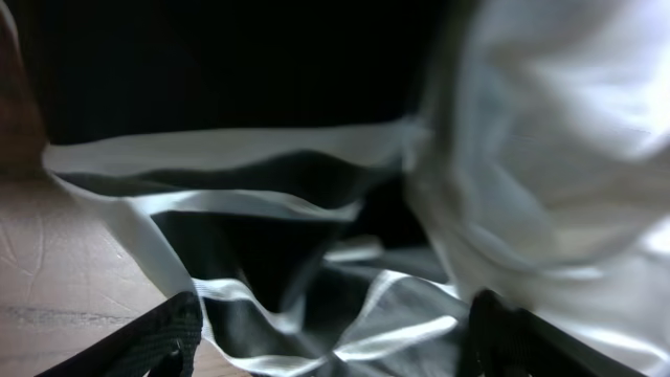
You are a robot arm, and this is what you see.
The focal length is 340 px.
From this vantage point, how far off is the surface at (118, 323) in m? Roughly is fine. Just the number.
0.12

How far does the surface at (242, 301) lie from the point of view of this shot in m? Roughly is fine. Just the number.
0.11

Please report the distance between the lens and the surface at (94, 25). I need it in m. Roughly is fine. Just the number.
0.07

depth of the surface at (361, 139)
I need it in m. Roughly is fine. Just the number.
0.09

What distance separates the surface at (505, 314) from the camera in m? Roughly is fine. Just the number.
0.08

